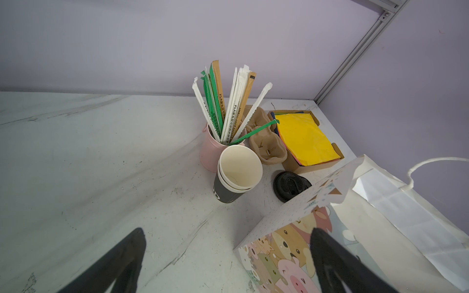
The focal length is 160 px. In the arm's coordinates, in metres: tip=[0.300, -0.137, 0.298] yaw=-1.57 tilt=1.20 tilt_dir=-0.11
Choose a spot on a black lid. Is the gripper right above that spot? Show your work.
Black lid: at (290, 184)
Spot straight below the gripper: (186, 278)
Offset right in the image ≈ 0.242 m
Offset up in the image ≈ 0.193 m
Image right, in the arm's axes = (cos(yaw), sin(yaw)) = (cos(-1.57), sin(-1.57)) = (0.001, -1.000)
Image up, in the arm's axes = (-sin(yaw), cos(yaw)) = (1.000, 0.001)
Move = offset right × image right + offset up × image up = 0.242 × (0.001, -1.000) + 0.193 × (1.000, 0.001) = (0.193, -0.242) m
Target = tip + move = (0.300, -0.137) + (0.193, -0.242) = (0.493, -0.379) m
Length of the move = √(0.193² + (-0.242)²) = 0.310 m
Lined up (within 0.02 m)? 0.310 ≥ 0.02, so no
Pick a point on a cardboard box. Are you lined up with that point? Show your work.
Cardboard box: at (290, 164)
Spot straight below the gripper: (186, 278)
Offset right in the image ≈ 0.255 m
Offset up in the image ≈ 0.255 m
Image right, in the arm's axes = (cos(yaw), sin(yaw)) = (cos(-1.57), sin(-1.57)) = (0.001, -1.000)
Image up, in the arm's axes = (-sin(yaw), cos(yaw)) = (1.000, 0.001)
Move = offset right × image right + offset up × image up = 0.255 × (0.001, -1.000) + 0.255 × (1.000, 0.001) = (0.255, -0.255) m
Target = tip + move = (0.300, -0.137) + (0.255, -0.255) = (0.555, -0.392) m
Length of the move = √(0.255² + (-0.255)²) = 0.361 m
Lined up (within 0.02 m)? 0.361 ≥ 0.02, so no
